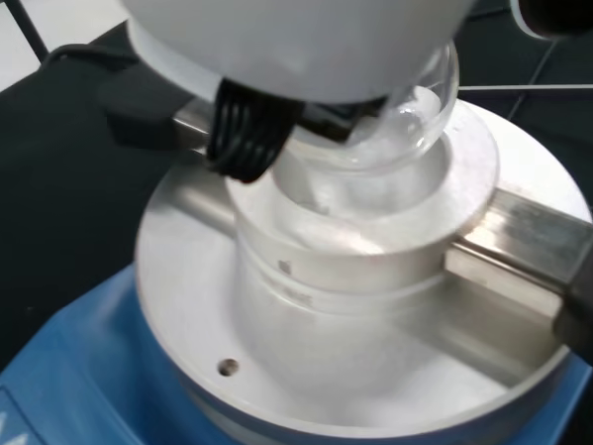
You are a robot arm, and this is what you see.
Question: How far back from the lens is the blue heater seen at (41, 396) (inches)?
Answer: Around 7.8 inches.

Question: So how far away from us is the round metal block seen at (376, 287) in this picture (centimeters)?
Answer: The camera is 15.9 centimeters from the round metal block seen at (376, 287).

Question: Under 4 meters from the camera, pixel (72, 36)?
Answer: Yes.

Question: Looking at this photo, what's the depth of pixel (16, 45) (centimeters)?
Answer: Roughly 189.4 centimeters from the viewpoint.

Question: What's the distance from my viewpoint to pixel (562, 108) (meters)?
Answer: Its depth is about 0.365 meters.

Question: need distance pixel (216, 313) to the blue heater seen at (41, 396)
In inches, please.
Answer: Close to 2.8 inches.

